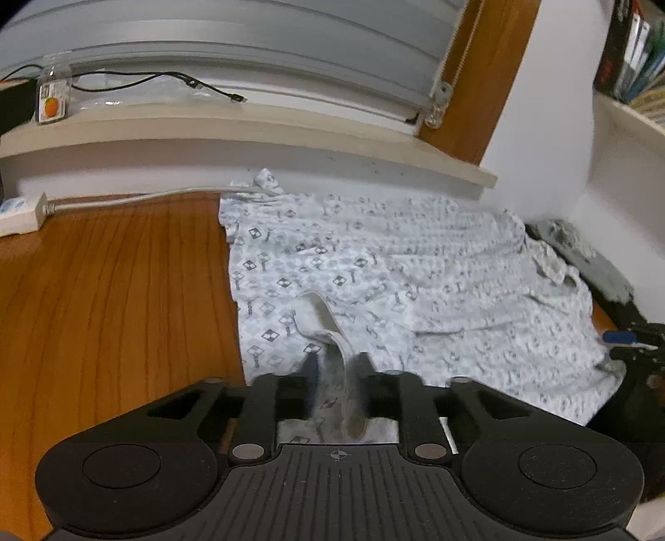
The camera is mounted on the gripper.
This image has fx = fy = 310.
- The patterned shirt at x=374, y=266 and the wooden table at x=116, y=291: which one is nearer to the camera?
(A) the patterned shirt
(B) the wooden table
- B
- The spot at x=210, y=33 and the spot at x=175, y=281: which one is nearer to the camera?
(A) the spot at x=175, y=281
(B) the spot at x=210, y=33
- A
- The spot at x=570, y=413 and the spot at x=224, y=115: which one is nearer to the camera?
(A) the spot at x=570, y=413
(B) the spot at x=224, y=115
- A
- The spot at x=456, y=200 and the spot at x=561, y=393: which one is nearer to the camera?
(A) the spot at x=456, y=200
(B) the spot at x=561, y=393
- B
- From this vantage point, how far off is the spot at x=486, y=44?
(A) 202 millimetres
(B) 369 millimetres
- B
